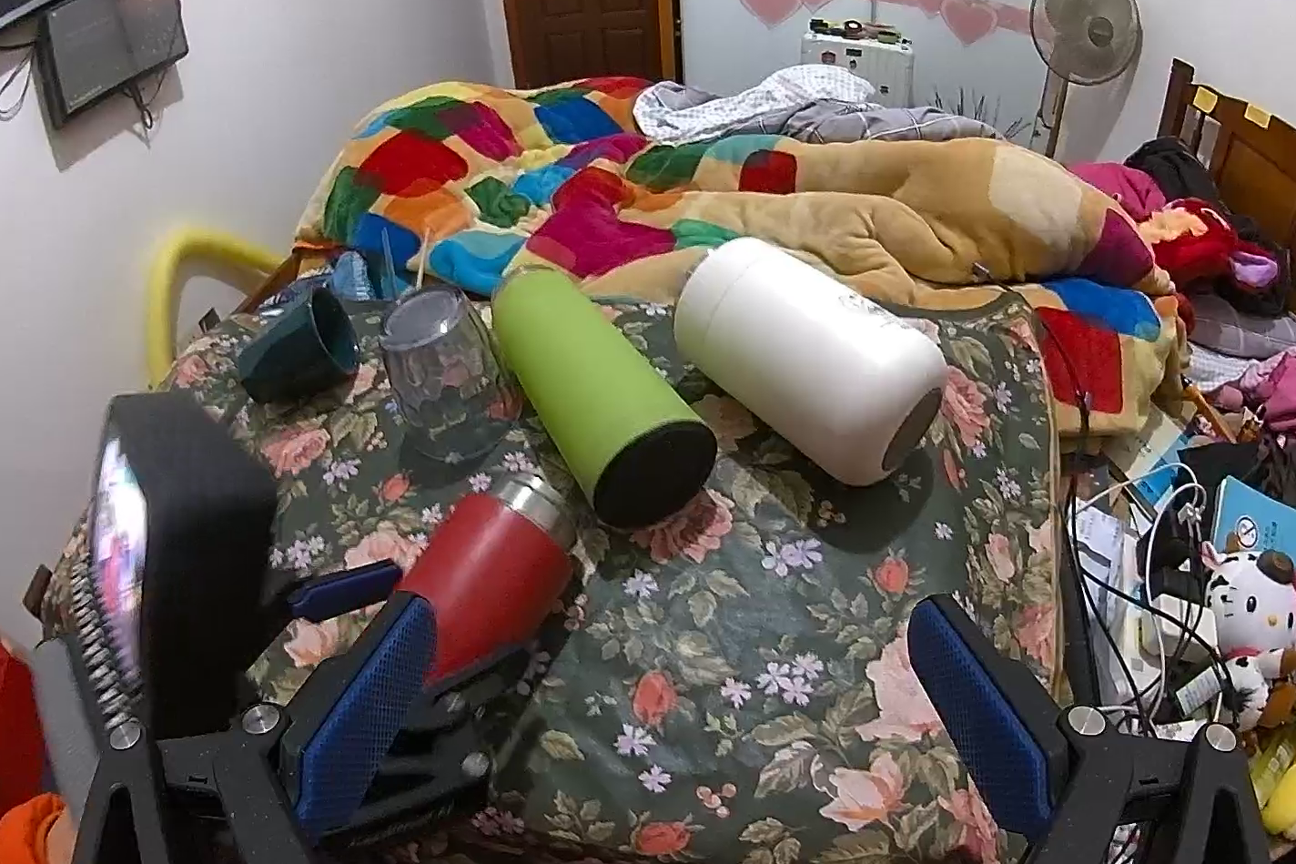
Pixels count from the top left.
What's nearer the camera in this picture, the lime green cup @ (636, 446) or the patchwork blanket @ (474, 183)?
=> the lime green cup
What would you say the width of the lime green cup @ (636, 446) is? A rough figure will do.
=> 0.06m
